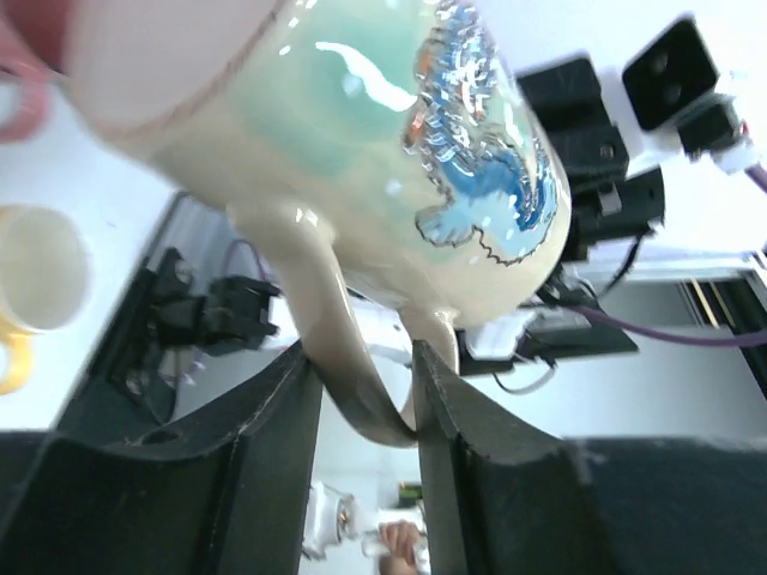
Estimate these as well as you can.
- how far left or right do the fingers have to go to be in line with the pink mug located at (19, 65)
Measure in cm.
- 20.6 centimetres to the left
- What distance is the cream mug located at (361, 134) from the robot's fingertips, in cm?
- 7.0 centimetres
- Ignoring left-right and up-down, how far ahead of the fingers along the gripper's axis is the pink mug located at (19, 65), in cm?
- 18.7 centimetres
- For the yellow mug located at (43, 254), what's the left/right correction for the gripper, in cm?
- 22.8 centimetres to the left
- How far in front of the tool tip does the yellow mug located at (43, 254) sit along the tool axis, ignoring sideways offset, in cm?
- 13.7 centimetres
